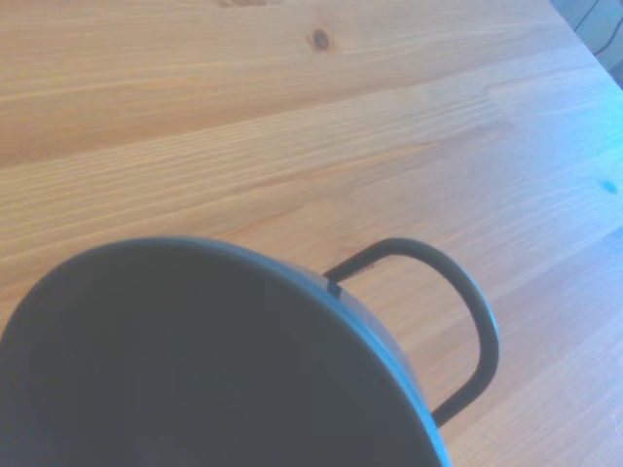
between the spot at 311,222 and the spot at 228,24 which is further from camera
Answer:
spot at 228,24
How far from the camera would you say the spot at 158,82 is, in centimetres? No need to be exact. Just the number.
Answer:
29
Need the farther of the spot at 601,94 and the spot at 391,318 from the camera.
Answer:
spot at 601,94
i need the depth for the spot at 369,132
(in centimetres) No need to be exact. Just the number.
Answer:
33
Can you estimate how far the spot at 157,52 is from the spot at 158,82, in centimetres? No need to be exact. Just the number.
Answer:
2
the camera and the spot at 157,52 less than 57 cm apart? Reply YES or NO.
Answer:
YES.
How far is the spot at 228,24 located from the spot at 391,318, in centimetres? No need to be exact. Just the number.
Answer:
18
